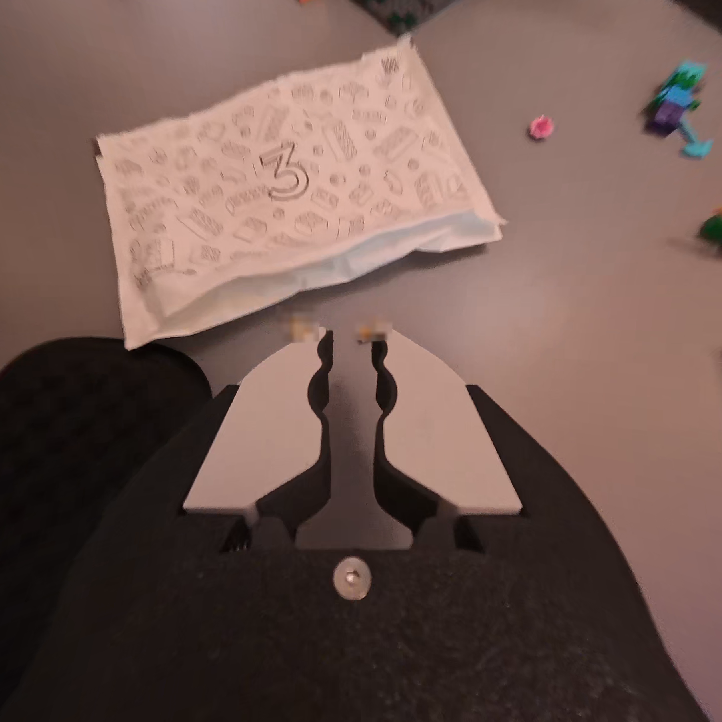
more remote of the surface at (348,499) and the surface at (599,149)	the surface at (599,149)
3D distance between the surface at (287,621) and the surface at (699,7)	18 inches
estimated depth of the surface at (699,7)	10 inches
distance the surface at (22,633) to the surface at (356,354)	8 inches
